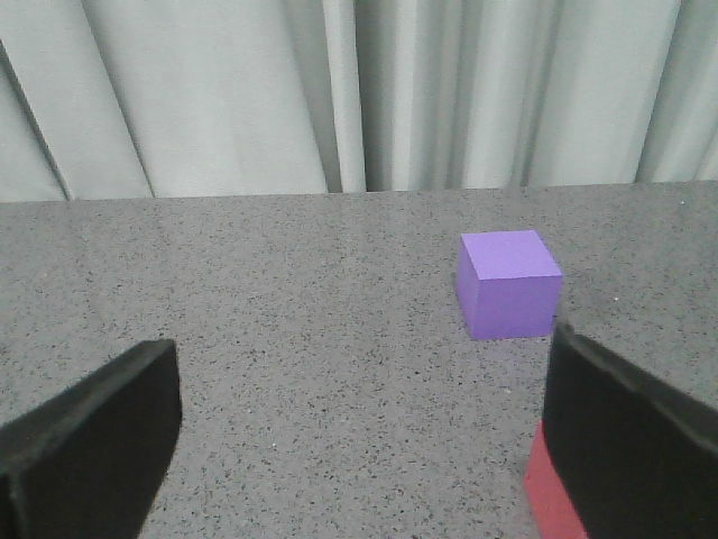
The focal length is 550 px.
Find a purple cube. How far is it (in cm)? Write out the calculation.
Position in the image: (509, 277)
Opposite edges: (506, 231), (511, 337)
Size in the image = √((511 − 506)² + (337 − 231)²) = 106 px
True size ≈ 8.3 cm
Depth = focal length × true size ÷ size in the image = 550 × 8.3 ÷ 106 = 43.1 cm
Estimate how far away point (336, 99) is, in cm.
57.7
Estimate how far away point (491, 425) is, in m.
0.361
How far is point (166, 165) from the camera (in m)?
0.609
